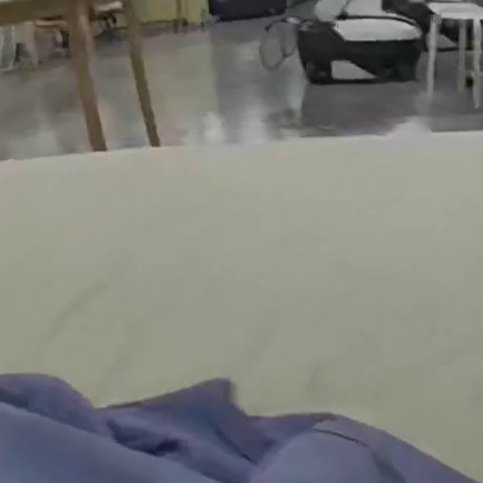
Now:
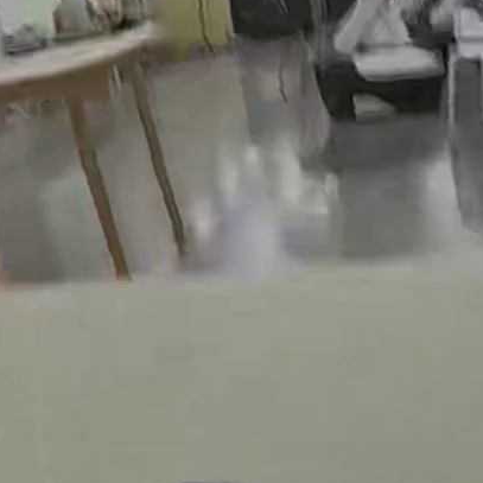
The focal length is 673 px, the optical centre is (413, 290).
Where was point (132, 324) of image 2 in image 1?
[149, 177]
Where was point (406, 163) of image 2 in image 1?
[383, 121]
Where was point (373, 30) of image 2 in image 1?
out of view
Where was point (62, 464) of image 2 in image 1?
[87, 265]
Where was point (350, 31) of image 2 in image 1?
out of view
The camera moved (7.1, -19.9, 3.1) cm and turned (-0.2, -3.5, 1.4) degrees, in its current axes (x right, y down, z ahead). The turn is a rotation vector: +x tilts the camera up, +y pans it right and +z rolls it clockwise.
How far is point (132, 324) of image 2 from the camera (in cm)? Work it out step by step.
In image 1: (149, 177)
Lens distortion: too large to triangulate
Depth ~ 88.1 cm
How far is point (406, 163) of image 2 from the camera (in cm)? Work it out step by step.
In image 1: (383, 121)
Lens distortion: small
Corrected for the turn = (383, 121) rotated by (0.2, 3.5, -1.4) degrees = (420, 119)
Parallax in y = 119 - 163 = -44 px
Pixels from centre = 119 - 290 = -171 px
Depth = (focal length * move down - pixels from centre * move ahead) / parallax = (673 * (-19.9) - (-171) * 3.1) / (-44) = (-13392.7 - (-530.1)) / (-44) = -12862.6 / (-44) = 292.3 cm
